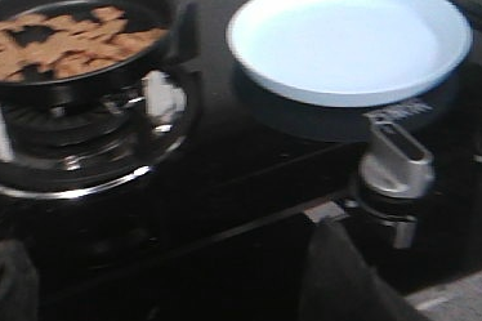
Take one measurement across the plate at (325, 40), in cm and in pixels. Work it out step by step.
True span ≈ 18.3 cm
Edge pixels: (227, 41), (471, 41)
Span in pixels = 471 - 227 = 244 px
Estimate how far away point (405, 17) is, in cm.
54.0
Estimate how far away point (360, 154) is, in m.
0.429
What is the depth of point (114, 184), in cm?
42.6
